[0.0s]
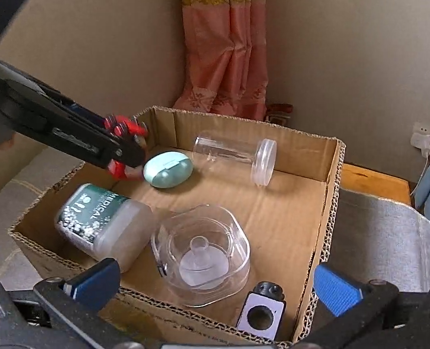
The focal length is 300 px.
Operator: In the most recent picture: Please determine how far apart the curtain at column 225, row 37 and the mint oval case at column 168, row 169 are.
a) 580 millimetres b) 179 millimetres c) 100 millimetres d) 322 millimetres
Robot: a) 580 millimetres
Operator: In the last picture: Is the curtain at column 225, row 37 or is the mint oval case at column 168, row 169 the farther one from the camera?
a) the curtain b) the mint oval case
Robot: a) the curtain
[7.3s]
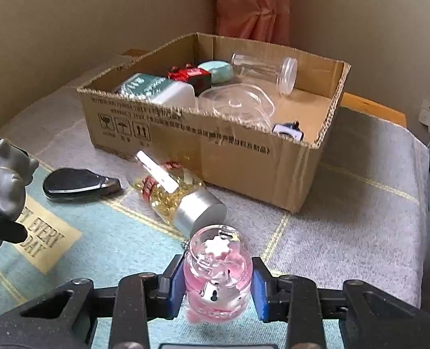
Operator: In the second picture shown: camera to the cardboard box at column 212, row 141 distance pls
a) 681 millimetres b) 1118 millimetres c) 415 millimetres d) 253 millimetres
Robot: d) 253 millimetres
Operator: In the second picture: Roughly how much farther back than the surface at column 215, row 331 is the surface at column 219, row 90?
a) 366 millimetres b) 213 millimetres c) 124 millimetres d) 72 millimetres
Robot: b) 213 millimetres
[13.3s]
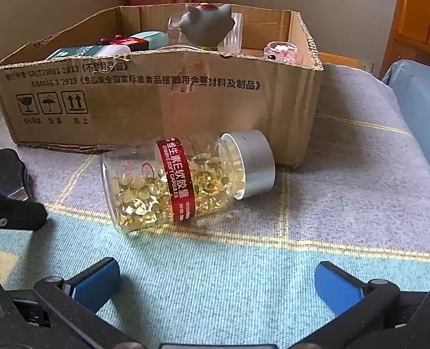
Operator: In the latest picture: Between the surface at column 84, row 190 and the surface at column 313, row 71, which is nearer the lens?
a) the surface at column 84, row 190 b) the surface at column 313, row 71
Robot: b) the surface at column 313, row 71
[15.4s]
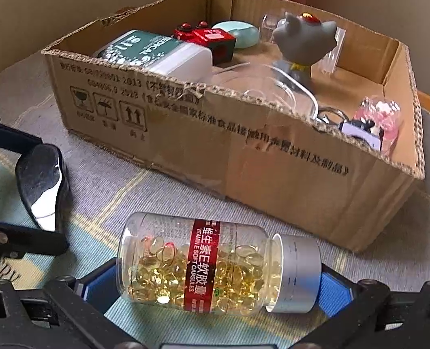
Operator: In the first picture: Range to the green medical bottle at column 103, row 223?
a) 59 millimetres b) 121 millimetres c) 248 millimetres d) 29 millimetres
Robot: c) 248 millimetres
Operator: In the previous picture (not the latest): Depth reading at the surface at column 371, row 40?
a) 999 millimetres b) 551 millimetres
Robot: a) 999 millimetres
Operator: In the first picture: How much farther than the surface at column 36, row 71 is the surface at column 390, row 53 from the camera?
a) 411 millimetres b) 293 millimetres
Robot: a) 411 millimetres
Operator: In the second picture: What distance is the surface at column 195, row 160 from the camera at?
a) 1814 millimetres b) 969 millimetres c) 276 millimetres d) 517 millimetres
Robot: c) 276 millimetres
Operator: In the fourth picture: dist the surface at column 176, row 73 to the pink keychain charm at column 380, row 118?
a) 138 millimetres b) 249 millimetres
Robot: a) 138 millimetres
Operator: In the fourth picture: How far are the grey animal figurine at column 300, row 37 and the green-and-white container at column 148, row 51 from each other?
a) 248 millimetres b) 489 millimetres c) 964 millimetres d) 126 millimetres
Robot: d) 126 millimetres
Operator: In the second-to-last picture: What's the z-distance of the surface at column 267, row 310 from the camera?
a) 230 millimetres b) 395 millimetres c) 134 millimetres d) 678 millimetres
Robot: c) 134 millimetres
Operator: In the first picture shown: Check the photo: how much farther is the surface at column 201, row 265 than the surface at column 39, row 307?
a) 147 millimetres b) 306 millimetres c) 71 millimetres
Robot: a) 147 millimetres
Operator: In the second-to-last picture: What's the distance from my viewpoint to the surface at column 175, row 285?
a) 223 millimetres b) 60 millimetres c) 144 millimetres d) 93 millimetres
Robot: c) 144 millimetres
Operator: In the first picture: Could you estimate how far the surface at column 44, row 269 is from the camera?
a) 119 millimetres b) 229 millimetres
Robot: b) 229 millimetres
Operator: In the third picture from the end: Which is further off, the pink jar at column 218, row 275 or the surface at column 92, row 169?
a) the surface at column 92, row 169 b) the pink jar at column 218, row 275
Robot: a) the surface at column 92, row 169
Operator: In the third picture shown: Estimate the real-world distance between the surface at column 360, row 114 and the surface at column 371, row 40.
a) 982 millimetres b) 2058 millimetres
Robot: a) 982 millimetres
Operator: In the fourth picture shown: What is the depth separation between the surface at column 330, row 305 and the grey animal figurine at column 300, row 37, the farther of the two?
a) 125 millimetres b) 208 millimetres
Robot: a) 125 millimetres
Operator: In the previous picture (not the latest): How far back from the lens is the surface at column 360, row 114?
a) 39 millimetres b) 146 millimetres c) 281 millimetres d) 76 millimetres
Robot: c) 281 millimetres
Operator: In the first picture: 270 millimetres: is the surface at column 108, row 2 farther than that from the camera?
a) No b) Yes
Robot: b) Yes
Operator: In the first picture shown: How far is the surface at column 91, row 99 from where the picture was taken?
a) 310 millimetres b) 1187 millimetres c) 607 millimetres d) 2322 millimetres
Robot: c) 607 millimetres
